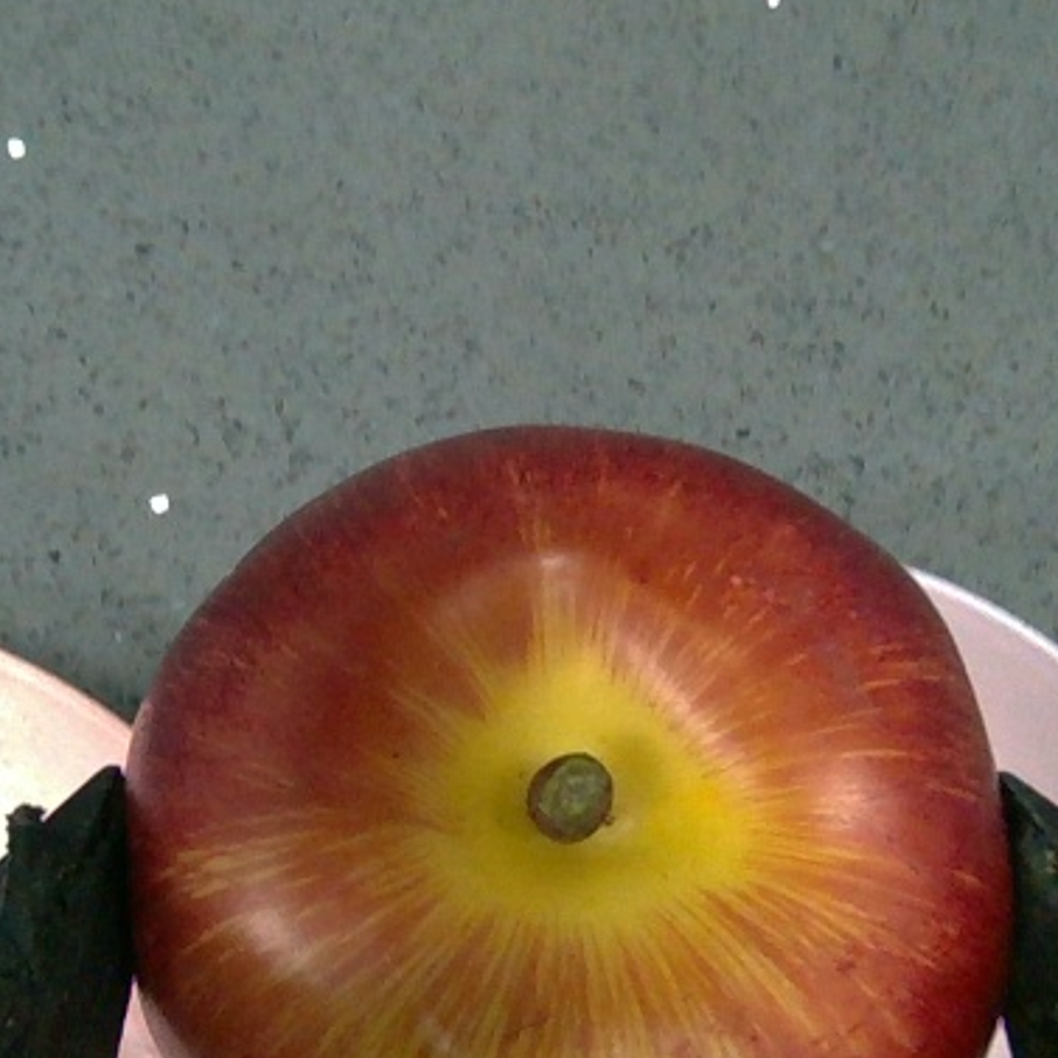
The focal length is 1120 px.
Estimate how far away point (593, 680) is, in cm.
8.2
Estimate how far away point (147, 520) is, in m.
0.22
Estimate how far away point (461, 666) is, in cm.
8.3
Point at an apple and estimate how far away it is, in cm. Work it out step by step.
Position in the image: (618, 599)
Edges: (133, 848), (1006, 848)
Apparent size = 1006 - 133 = 873 px
Real size: about 6.7 cm
Distance from the camera = focal length * real size / apparent size = 1120 * 6.7 / 873 = 8.6 cm
